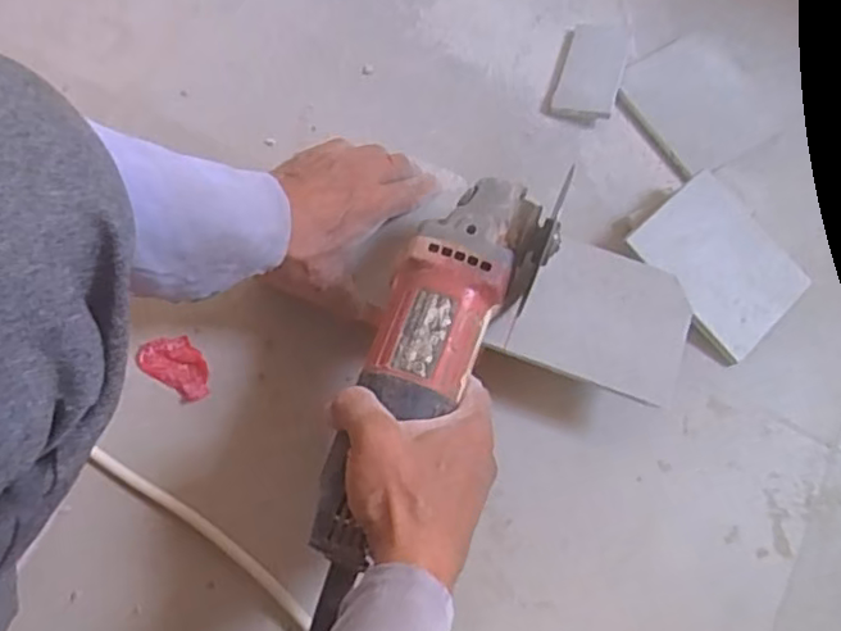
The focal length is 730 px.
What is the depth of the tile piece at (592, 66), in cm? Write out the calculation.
Opposite edges: (604, 25), (576, 119)
Real size ≈ 8.6 cm
Apparent size = √((604 − 576)² + (119 − 25)²) = 98 px
Distance from the camera = focal length × real size ÷ apparent size = 730 × 8.6 ÷ 98 = 64.1 cm
